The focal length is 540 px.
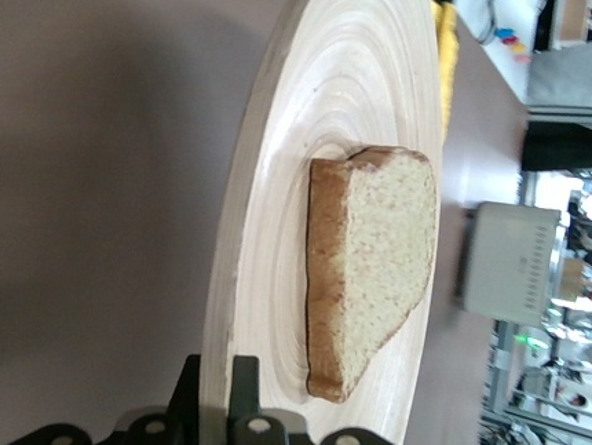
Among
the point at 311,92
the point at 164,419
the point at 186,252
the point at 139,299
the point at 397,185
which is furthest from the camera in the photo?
the point at 186,252

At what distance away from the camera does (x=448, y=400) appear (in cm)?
128.6

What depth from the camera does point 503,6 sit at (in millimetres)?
1239

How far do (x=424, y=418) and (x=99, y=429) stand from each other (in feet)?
2.950

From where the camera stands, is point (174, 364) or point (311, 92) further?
point (174, 364)

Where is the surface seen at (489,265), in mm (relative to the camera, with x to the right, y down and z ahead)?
(408, 90, 1168)

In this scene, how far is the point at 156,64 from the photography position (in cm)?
31.6

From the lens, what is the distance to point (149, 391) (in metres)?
0.354

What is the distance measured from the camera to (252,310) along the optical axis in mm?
203

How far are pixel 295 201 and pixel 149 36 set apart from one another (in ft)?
0.505

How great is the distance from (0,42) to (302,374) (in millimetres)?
207

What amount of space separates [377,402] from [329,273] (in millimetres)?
135

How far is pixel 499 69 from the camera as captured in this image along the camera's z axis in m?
1.294

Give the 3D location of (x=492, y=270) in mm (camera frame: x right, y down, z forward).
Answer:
(412, 101, 1165)

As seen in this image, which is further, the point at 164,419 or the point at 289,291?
the point at 289,291

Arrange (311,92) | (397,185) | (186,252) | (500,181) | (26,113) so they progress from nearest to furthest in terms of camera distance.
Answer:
(311,92)
(26,113)
(397,185)
(186,252)
(500,181)

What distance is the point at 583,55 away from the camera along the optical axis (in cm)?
171.1

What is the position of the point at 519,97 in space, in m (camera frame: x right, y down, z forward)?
(0.665, -0.375, 1.633)

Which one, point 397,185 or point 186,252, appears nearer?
point 397,185

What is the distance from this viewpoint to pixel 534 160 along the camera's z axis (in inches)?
71.55

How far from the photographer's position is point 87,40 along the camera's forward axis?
0.269 metres

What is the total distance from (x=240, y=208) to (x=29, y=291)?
18.0cm

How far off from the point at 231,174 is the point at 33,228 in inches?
6.55
